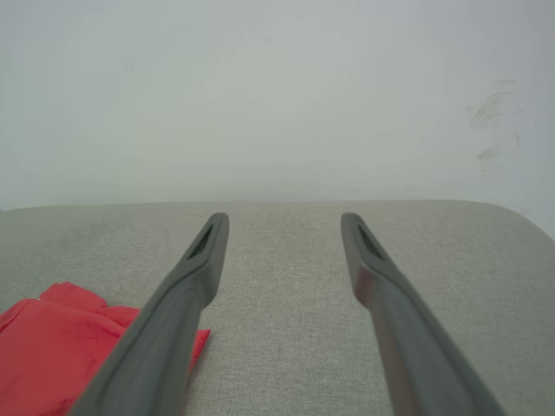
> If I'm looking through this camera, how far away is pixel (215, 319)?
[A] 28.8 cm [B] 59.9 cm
A
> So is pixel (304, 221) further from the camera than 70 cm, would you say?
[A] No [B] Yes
A
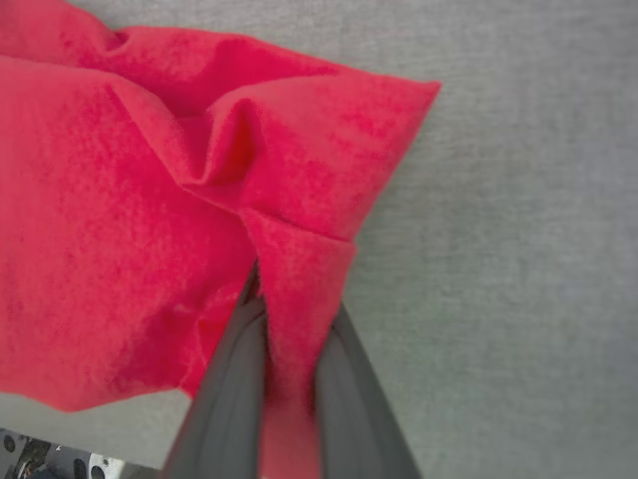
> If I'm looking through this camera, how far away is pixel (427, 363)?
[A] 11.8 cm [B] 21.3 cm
A
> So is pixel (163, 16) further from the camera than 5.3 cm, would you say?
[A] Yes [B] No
A
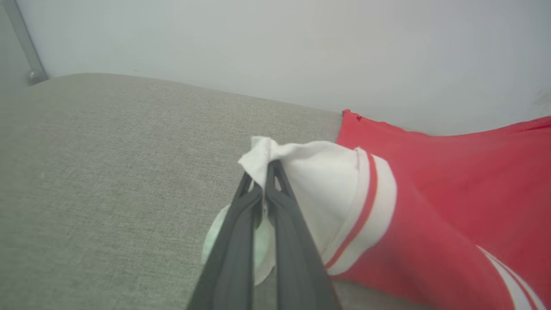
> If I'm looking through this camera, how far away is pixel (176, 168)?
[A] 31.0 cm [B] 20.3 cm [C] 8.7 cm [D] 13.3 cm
B
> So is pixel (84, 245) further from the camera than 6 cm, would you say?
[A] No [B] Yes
B
